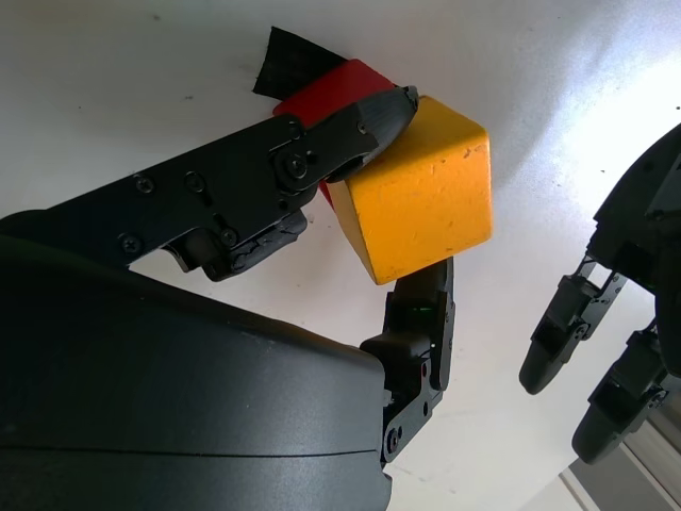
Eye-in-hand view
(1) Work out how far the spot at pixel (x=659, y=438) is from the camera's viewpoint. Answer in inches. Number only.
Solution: 81.1
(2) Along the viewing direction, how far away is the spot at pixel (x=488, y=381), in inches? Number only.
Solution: 17.1
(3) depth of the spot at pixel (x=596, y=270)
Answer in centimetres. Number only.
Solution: 23.8
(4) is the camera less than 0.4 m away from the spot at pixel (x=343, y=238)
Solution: Yes
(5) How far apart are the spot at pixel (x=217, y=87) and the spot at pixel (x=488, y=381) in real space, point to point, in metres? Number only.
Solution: 0.381
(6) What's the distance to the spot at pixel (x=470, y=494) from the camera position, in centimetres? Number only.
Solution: 65.1
